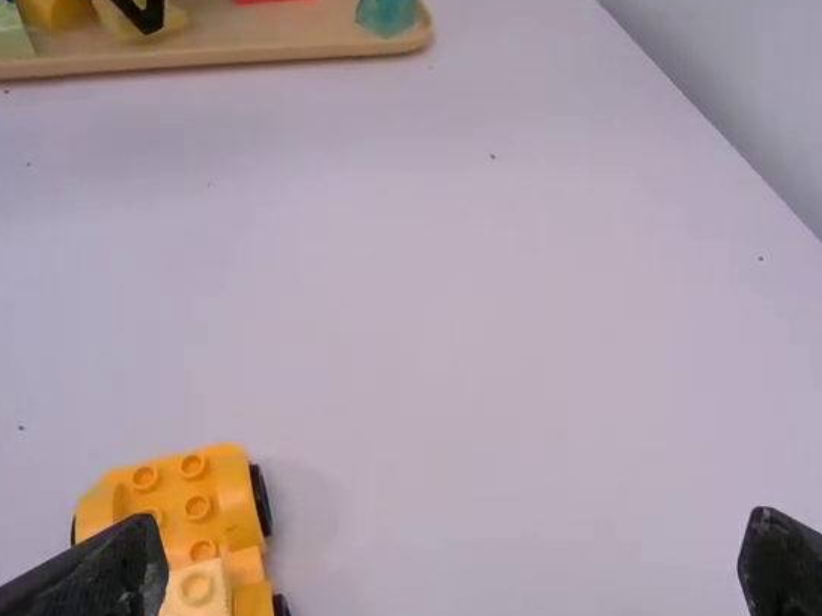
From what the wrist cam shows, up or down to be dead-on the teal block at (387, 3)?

Move up in the image.

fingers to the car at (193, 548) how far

It measures 14 cm.

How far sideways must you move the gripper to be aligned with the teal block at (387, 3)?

It's 5 cm to the left.

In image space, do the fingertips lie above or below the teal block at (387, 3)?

In the image, the fingertips are below the teal block at (387, 3).

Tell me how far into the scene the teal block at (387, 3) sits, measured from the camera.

The camera is 43 cm from the teal block at (387, 3).

